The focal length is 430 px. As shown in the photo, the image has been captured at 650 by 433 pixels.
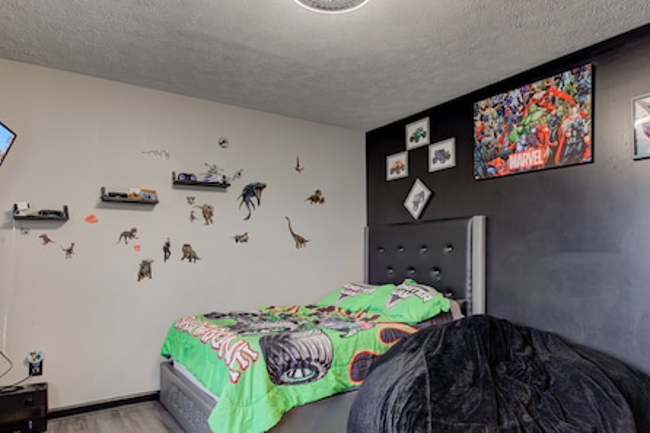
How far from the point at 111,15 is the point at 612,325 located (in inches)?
135

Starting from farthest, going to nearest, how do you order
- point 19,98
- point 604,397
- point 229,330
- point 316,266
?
point 316,266
point 19,98
point 229,330
point 604,397

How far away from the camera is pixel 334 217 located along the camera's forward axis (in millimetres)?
4512

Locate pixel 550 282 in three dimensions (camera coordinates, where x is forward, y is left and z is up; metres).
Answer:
(2.76, -1.56, -0.45)

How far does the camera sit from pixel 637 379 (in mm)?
2068

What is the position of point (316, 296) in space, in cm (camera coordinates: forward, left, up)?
(436, 6, -82)

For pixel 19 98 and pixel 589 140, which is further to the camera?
pixel 19 98

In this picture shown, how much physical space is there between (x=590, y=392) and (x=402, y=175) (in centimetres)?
266

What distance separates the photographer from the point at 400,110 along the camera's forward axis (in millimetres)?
4018

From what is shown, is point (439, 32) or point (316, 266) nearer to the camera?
point (439, 32)

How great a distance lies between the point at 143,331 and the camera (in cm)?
355

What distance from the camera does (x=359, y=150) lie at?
15.6 ft

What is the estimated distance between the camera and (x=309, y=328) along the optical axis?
2.75 metres

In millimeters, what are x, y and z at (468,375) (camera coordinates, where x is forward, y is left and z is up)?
(2150, -768, -849)

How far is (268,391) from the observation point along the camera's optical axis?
7.38ft

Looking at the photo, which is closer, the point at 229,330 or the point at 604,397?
the point at 604,397

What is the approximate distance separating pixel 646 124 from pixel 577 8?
775 millimetres

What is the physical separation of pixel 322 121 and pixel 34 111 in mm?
2287

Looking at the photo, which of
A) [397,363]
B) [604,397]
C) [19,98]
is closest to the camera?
[604,397]

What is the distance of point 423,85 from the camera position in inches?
134

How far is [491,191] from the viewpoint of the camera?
325cm

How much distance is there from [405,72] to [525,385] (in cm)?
228

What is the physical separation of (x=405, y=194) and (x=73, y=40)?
2741 millimetres
